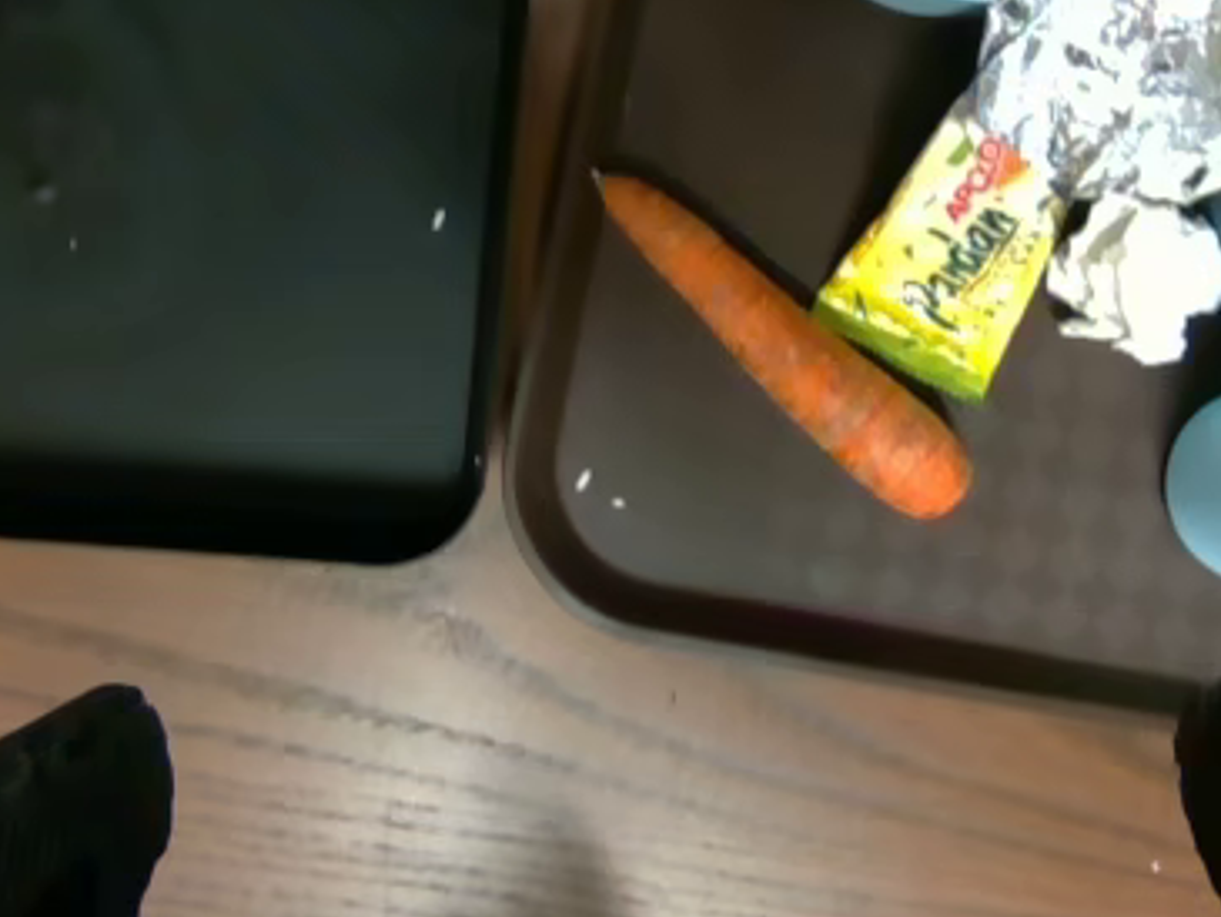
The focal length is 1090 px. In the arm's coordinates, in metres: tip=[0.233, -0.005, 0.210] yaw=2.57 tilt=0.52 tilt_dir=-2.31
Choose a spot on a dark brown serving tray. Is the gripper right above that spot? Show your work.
Dark brown serving tray: pixel (694, 520)
Spot straight below the gripper: (592, 516)
Gap right in the image ≈ 0.029 m
Gap up in the image ≈ -0.001 m
Image right, in the arm's axes = (cos(yaw), sin(yaw)) = (cos(2.57), sin(2.57)) = (-0.841, 0.541)
Image up, in the arm's axes = (-sin(yaw), cos(yaw)) = (-0.541, -0.841)
Move = gap right × image right + gap up × image up = 0.029 × (-0.841, 0.541) + (-0.001) × (-0.541, -0.841) = (-0.024, 0.017) m
Target = tip + move = (0.233, -0.005) + (-0.024, 0.017) = (0.209, 0.012) m
Length of the move = √((-0.024)² + 0.017²) = 0.029 m
Lined up (within 0.02 m)? 0.029 ≥ 0.02, so no
